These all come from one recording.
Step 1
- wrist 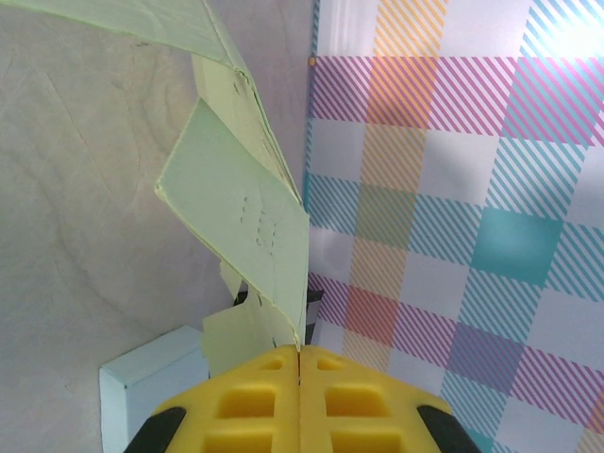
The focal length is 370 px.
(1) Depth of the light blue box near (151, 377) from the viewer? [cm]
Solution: 35.5 cm
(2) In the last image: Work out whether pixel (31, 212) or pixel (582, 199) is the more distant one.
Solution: pixel (582, 199)
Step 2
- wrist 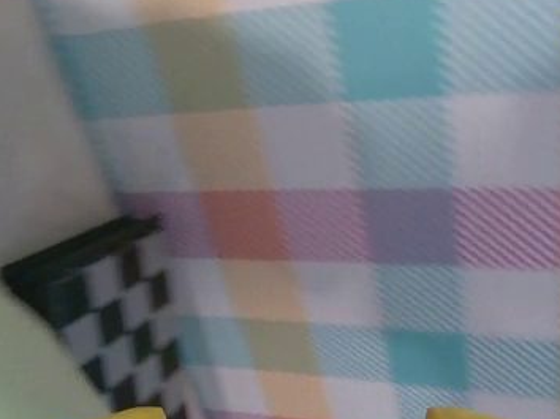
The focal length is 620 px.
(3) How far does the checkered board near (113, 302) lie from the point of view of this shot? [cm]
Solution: 58.4 cm
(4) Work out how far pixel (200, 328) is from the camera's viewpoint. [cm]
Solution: 76.6 cm
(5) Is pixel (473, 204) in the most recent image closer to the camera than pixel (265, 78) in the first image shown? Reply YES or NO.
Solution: NO
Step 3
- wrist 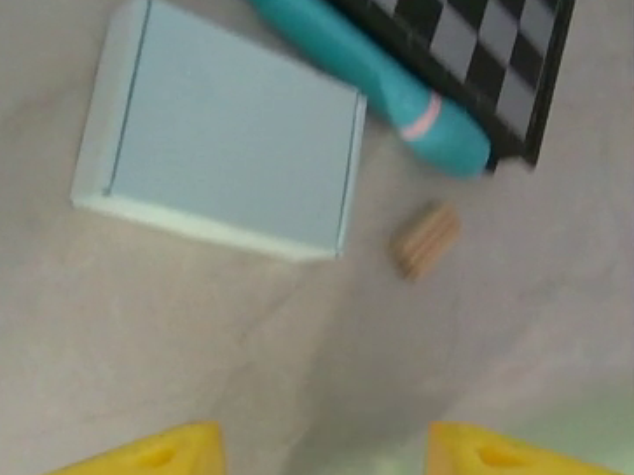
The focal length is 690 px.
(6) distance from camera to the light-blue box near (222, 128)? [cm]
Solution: 35.8 cm
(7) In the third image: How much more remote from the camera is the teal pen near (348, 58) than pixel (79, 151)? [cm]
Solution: 8.1 cm
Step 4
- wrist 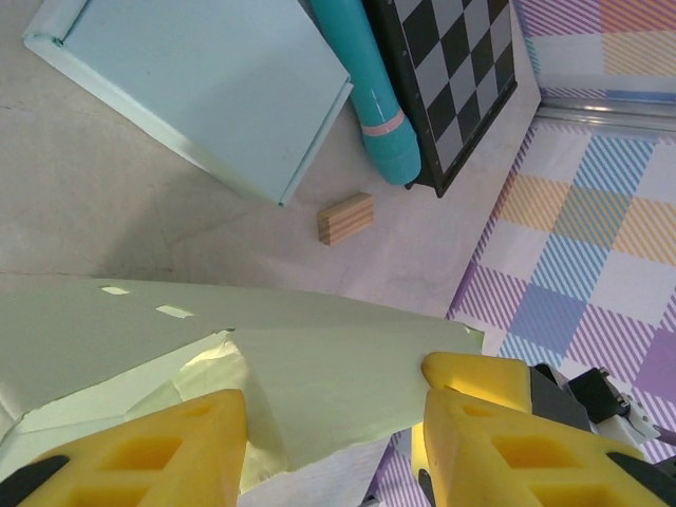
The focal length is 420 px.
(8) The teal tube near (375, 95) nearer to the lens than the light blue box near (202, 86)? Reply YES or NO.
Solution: NO
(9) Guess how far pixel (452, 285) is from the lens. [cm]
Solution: 63.5 cm
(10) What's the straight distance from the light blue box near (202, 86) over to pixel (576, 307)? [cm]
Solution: 62.6 cm
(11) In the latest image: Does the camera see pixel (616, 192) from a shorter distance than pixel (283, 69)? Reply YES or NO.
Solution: NO
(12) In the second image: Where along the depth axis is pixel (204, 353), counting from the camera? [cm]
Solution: 79.2 cm
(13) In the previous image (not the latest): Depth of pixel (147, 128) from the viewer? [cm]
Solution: 33.1 cm
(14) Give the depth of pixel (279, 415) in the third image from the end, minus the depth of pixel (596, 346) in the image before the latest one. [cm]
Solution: 15.3 cm
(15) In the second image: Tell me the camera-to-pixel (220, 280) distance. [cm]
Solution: 70.8 cm
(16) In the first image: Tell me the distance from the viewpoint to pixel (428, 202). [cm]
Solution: 51.3 cm
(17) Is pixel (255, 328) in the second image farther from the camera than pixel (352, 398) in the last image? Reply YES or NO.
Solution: YES
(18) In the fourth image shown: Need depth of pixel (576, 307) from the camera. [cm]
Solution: 62.5 cm
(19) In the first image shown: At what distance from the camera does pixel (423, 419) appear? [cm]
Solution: 5.9 cm
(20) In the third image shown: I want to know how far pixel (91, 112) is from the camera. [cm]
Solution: 34.9 cm
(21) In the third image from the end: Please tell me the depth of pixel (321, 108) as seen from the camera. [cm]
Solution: 54.5 cm
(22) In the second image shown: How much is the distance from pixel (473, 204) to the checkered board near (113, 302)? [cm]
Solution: 34.3 cm
